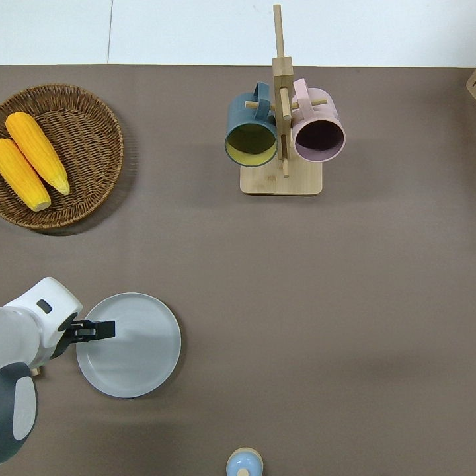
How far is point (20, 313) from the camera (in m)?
0.582
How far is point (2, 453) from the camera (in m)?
0.500
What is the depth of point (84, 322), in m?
0.735
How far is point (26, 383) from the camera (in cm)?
53.5
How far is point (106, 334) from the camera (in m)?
0.729
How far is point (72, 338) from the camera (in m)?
0.690
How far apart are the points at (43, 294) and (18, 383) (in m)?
0.131
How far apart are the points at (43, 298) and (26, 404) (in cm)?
14.0
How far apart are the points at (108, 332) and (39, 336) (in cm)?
16.3
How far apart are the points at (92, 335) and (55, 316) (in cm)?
10.2
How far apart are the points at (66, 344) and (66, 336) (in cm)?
1.2
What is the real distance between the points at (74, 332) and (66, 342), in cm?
2.3
